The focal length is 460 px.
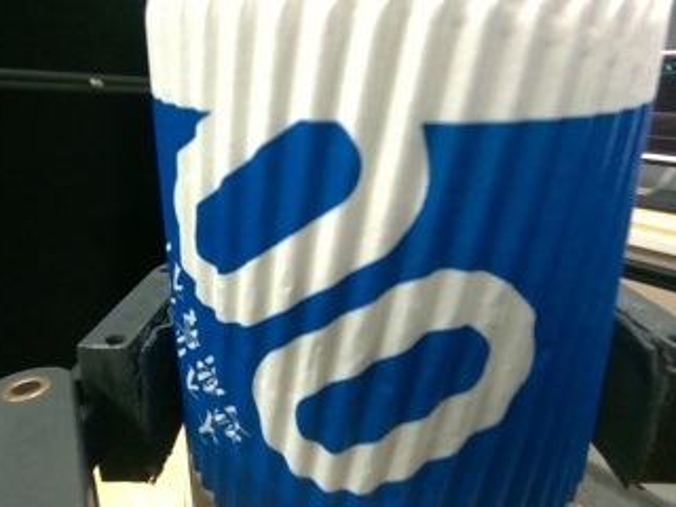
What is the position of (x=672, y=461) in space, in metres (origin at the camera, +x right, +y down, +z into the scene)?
(0.050, 0.031, 0.068)

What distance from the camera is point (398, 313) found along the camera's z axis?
49 millimetres

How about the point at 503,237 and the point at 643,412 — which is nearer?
the point at 503,237

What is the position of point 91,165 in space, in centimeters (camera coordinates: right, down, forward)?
(-62.5, -22.3, 115.4)

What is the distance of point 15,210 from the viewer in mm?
1067

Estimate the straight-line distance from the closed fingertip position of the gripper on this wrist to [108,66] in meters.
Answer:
1.263

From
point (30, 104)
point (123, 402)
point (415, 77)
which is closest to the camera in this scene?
point (415, 77)

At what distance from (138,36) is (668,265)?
145.5cm

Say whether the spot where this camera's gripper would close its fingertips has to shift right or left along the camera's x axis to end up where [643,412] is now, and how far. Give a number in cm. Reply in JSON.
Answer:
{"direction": "right", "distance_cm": 3.7}

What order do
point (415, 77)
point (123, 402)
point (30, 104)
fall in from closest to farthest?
point (415, 77) → point (123, 402) → point (30, 104)

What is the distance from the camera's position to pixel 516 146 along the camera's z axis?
4.5 cm

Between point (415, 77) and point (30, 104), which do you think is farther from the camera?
point (30, 104)

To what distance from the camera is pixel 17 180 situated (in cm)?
105.2

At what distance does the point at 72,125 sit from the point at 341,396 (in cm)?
127.2

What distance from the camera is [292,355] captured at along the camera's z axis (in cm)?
5.2

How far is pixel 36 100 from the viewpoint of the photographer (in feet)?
3.398

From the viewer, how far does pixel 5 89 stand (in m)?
0.991

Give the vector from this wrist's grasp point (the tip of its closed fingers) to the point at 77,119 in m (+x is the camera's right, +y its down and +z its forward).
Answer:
(-0.641, -0.332, 0.988)

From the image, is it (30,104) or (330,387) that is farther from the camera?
(30,104)

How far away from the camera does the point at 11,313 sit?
111.6cm

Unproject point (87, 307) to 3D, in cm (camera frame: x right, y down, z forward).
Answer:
(-68.1, 14.7, 123.8)

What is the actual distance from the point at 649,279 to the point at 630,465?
113.5 centimetres

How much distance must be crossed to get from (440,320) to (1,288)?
4.347 ft

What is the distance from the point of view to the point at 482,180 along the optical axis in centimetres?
4.5

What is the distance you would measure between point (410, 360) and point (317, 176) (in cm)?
2.2

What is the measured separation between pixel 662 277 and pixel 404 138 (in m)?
1.180

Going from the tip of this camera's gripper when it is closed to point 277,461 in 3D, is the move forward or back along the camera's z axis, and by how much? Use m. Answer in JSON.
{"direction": "back", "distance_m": 0.055}
